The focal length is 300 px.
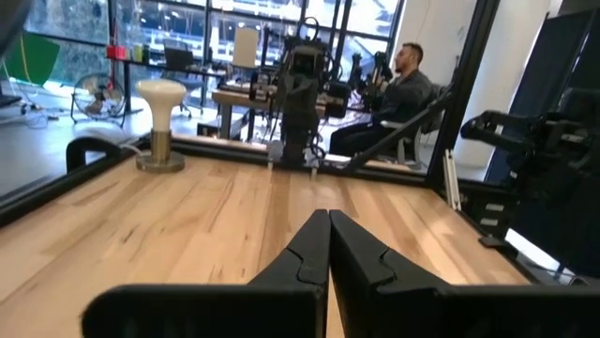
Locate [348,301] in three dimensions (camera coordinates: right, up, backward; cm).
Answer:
(1.2, -3.4, -7.9)

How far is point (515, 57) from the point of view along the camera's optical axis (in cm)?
336.9

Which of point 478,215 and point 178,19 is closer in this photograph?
point 478,215

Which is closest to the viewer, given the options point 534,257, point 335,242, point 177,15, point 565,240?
point 335,242

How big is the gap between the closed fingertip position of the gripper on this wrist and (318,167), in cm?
64.1

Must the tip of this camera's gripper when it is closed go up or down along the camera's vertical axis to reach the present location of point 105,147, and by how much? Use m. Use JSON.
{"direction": "up", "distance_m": 0.069}

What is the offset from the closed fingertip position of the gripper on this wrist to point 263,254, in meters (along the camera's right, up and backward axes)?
(-0.062, -0.095, -0.308)

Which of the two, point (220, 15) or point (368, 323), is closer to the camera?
point (368, 323)

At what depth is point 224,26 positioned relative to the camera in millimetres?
4086

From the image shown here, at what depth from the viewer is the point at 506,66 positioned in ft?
11.214

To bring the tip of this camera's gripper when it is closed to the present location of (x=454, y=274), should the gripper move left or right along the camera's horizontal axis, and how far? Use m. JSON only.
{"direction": "right", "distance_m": 0.211}

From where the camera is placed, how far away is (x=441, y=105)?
71.8 cm

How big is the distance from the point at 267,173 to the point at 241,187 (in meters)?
0.108

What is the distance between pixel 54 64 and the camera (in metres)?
3.960

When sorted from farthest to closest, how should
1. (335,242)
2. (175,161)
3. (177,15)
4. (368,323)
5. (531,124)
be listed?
(177,15)
(531,124)
(175,161)
(335,242)
(368,323)

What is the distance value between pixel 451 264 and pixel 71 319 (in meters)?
0.479

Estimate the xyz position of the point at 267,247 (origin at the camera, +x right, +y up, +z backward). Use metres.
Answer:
(-0.049, -0.108, -0.436)

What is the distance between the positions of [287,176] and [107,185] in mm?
364

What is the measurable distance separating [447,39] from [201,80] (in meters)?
3.322

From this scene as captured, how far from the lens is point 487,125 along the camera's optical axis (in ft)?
2.636

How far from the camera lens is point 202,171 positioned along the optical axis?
26.40 inches

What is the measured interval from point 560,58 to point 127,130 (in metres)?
4.220

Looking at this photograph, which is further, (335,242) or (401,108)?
(401,108)

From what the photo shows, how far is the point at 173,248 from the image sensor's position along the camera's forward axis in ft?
1.312

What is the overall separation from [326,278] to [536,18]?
14.366ft

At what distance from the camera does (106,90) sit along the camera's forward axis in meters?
3.823

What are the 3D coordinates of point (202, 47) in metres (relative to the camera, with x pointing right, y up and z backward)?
(-1.368, 1.703, -4.139)
